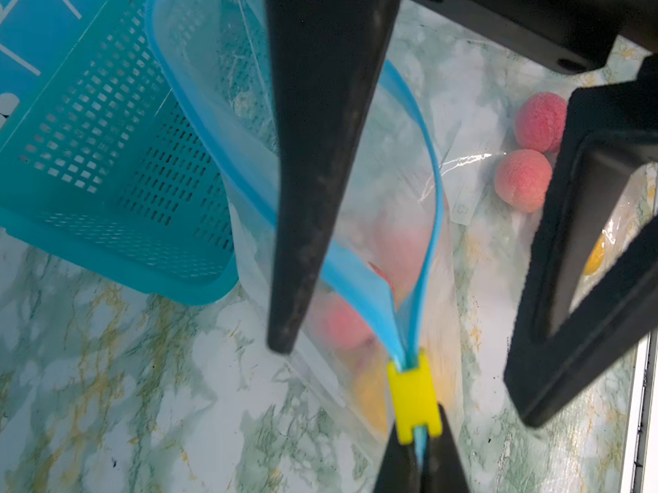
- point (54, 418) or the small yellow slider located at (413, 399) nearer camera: the small yellow slider located at (413, 399)
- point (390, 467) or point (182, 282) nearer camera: point (390, 467)
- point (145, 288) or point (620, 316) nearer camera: point (620, 316)
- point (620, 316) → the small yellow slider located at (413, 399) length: 4cm
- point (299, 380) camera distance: 43cm
